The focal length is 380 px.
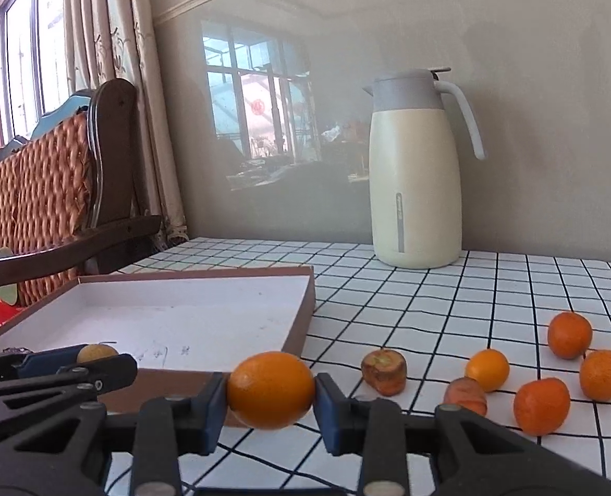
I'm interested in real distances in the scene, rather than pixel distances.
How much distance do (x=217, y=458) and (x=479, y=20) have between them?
0.662 m

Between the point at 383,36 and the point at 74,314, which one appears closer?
the point at 74,314

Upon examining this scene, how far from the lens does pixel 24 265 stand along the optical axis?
542 mm

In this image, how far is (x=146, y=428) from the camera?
0.237 ft

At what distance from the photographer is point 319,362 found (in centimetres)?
32.1

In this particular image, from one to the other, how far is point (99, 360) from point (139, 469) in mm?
149

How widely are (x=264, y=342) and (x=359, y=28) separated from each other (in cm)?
54.3

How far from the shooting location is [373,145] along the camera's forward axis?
1.710ft

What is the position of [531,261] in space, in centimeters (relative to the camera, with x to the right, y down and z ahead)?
(33.2, 1.2, 50.2)

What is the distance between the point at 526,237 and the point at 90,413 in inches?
24.70

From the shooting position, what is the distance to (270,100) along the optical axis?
71.4 centimetres

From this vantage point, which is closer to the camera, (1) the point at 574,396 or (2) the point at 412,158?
(1) the point at 574,396

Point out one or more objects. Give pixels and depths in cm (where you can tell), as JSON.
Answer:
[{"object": "brown tray", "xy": [307, 311]}, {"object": "small yellowish fruit", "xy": [98, 351], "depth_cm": 19.1}, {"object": "checked tabletop", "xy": [437, 300], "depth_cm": 41.5}, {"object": "orange", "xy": [270, 391], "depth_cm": 12.2}]

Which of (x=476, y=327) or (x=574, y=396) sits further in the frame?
(x=476, y=327)

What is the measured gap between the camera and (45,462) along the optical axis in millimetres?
50

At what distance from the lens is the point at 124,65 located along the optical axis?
785 millimetres

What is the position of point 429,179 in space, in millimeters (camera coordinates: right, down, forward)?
(163, -91, 487)

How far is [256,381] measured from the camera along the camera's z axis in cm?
12.3
